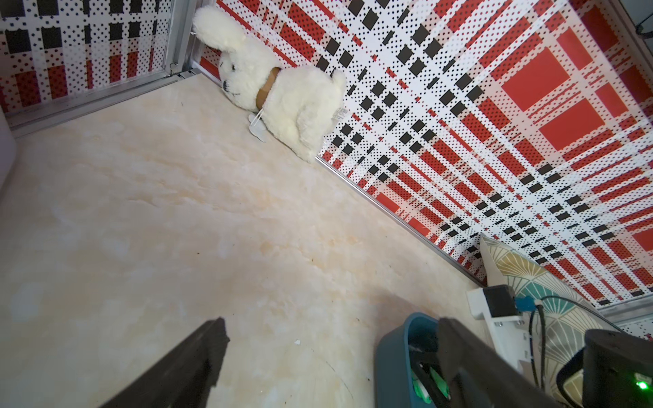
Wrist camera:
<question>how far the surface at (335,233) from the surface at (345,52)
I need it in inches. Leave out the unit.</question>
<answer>12</answer>
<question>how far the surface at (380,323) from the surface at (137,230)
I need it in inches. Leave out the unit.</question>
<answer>13</answer>
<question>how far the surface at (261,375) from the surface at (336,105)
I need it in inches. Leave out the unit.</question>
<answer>14</answer>
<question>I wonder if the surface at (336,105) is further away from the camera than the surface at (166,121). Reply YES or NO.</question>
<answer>YES.</answer>
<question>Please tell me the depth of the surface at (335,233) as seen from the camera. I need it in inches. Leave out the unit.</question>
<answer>16</answer>
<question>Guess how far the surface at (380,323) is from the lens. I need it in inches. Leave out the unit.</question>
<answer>14</answer>
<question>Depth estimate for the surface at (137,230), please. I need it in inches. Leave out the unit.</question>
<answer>9</answer>
